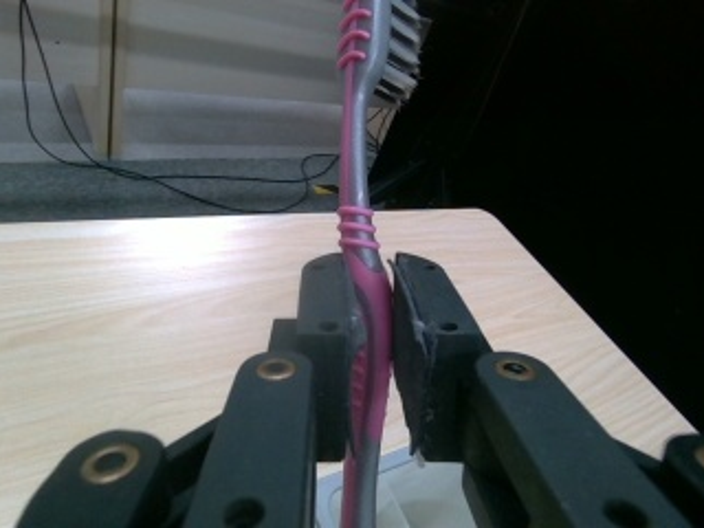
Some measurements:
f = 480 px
Operator: Going by depth from the camera, is the toothbrush at (361, 221) the nearer one relative to the spot at (445, 194)? Reply YES or NO.
Robot: YES
Operator: Going by depth from the camera, is the spot at (207, 80) the nearer one relative to the spot at (485, 496)? Reply YES or NO.
Robot: NO
Operator: How far away from the viewer does the spot at (117, 113) sit? Use a full sentence.
Robot: The spot at (117, 113) is at a depth of 4.4 feet.
Operator: Depth of the spot at (38, 108) from the viewer? Use a full sentence.
Robot: Measured from the camera, the spot at (38, 108) is 3.9 feet away.
